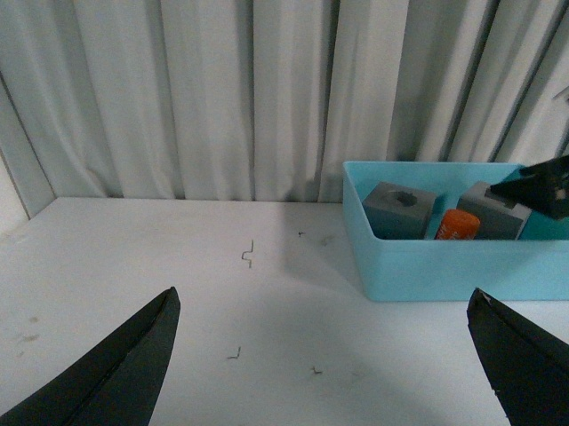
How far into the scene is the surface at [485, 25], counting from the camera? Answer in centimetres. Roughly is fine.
Roughly 52 cm.
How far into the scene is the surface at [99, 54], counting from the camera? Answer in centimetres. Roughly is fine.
Roughly 51 cm.
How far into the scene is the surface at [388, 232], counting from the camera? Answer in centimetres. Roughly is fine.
Roughly 50 cm.
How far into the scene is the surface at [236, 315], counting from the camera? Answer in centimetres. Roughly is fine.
Roughly 44 cm.
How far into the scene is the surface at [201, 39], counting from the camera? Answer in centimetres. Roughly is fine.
Roughly 50 cm.
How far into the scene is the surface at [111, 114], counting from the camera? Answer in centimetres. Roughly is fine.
Roughly 56 cm.
